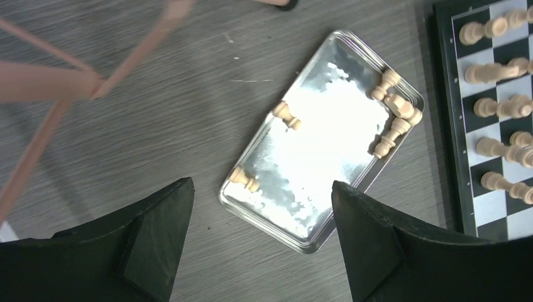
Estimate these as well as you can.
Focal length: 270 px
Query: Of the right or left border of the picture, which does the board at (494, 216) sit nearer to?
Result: right
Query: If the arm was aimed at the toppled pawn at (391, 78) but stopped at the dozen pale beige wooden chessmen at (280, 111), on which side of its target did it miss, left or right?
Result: left
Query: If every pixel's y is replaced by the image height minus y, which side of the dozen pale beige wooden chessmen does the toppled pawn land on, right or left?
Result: right
